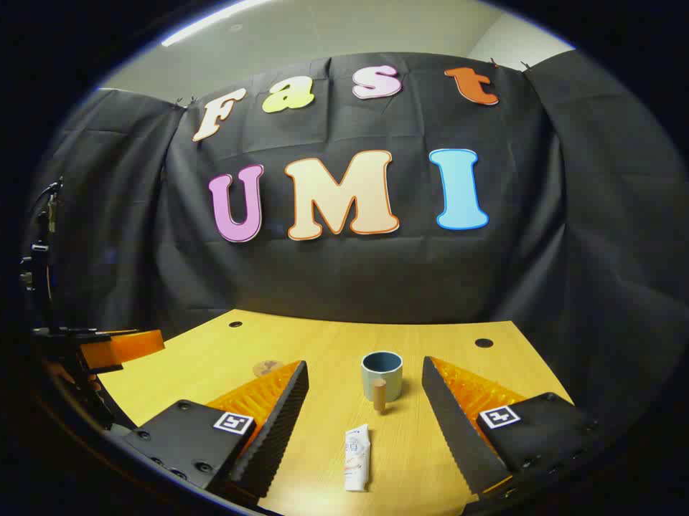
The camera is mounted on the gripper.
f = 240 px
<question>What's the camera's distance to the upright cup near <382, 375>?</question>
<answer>33.4 centimeters.</answer>
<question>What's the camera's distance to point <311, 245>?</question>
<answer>76.4 centimeters.</answer>
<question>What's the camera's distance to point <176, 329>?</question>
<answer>99.0 centimeters.</answer>
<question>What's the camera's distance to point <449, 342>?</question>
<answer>52.4 centimeters.</answer>
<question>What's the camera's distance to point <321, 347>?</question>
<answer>57.7 centimeters.</answer>
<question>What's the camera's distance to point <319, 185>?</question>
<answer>71.9 centimeters.</answer>
